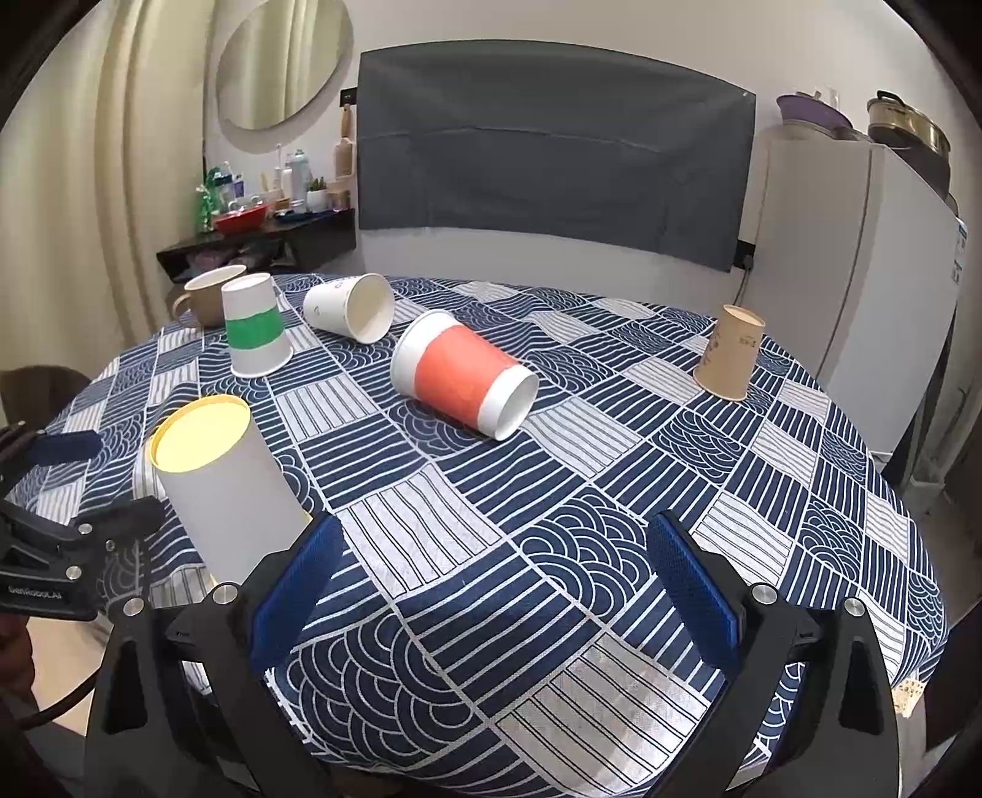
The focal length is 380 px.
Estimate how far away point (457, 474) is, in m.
0.245
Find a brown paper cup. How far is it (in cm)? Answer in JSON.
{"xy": [732, 353], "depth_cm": 32.3}
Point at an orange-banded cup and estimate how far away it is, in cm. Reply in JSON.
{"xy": [464, 375], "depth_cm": 24.9}
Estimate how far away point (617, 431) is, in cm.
29.0
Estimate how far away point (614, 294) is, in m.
1.050
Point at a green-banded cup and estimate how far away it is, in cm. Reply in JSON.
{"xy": [253, 335], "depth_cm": 30.5}
